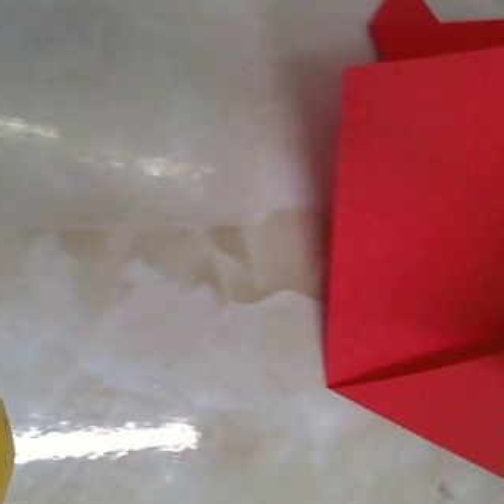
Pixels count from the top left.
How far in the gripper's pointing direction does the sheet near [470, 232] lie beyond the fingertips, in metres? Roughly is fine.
roughly 0.08 metres
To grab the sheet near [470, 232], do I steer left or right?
right
